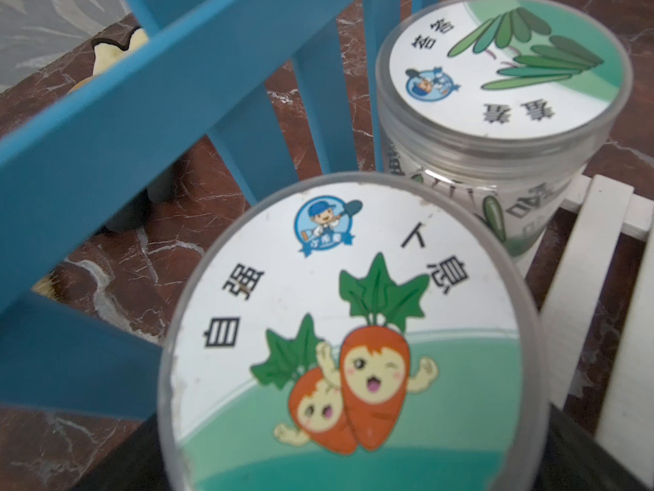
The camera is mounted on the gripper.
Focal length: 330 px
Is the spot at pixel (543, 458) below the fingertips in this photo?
yes

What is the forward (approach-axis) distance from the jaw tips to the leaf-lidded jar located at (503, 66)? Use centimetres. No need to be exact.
6

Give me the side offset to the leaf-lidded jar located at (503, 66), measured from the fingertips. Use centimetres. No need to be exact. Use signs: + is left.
-5

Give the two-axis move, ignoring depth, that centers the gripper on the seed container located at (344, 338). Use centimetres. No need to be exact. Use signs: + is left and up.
0, 4

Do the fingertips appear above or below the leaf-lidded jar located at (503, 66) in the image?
below

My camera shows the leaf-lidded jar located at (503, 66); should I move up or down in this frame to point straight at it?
up

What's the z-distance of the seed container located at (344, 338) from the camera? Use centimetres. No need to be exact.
7

